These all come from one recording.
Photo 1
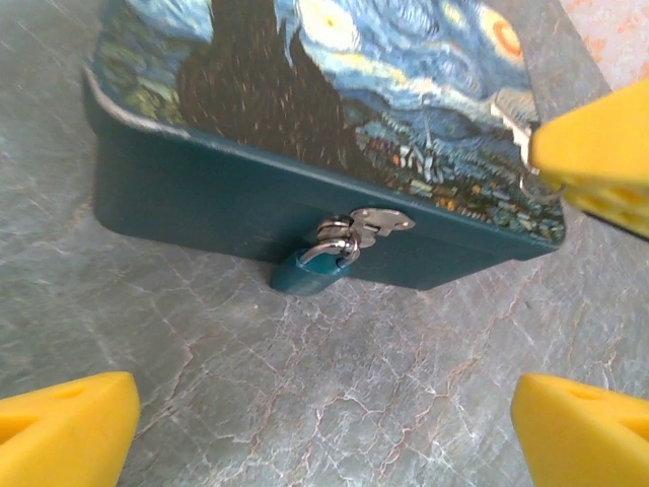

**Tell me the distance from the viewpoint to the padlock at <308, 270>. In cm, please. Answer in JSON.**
{"value_cm": 15.4}

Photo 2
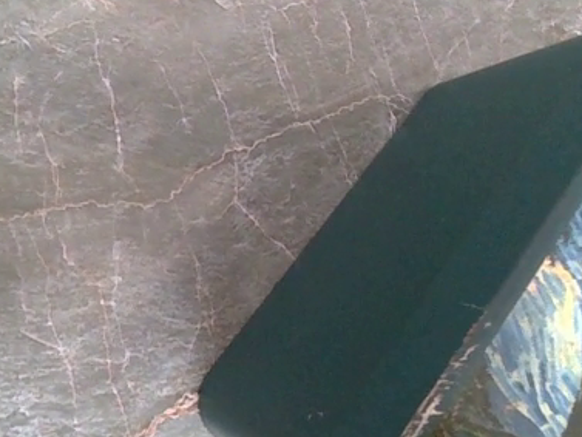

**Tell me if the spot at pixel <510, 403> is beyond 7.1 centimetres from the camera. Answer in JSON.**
{"value": true}

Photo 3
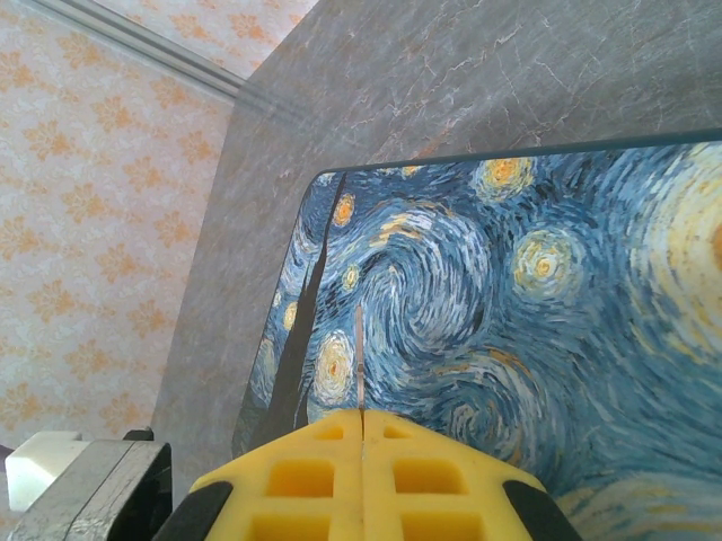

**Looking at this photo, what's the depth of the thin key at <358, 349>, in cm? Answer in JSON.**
{"value_cm": 12.6}

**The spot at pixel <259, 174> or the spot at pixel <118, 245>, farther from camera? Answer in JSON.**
{"value": "spot at pixel <118, 245>"}

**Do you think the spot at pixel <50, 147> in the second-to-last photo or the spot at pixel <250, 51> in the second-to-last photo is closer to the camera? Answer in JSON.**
{"value": "spot at pixel <50, 147> in the second-to-last photo"}

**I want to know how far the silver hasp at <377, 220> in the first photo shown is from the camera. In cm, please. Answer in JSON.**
{"value_cm": 12.7}

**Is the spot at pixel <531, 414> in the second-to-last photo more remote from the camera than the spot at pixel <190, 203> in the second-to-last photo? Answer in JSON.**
{"value": false}

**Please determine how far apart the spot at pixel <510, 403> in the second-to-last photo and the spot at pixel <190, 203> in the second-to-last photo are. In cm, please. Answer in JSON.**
{"value_cm": 8.5}

